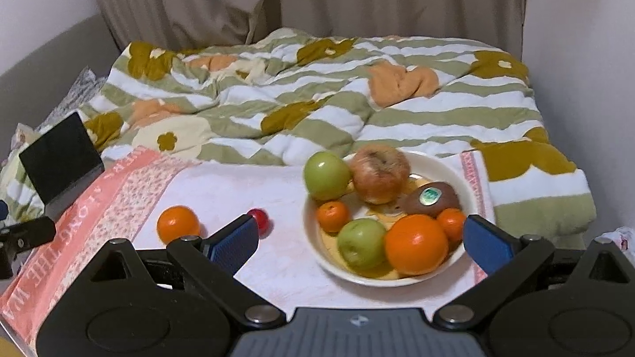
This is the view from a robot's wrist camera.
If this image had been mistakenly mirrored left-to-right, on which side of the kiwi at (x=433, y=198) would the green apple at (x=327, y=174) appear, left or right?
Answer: right
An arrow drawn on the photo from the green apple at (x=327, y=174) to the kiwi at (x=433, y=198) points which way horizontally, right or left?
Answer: right
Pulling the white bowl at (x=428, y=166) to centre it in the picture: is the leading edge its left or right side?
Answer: left
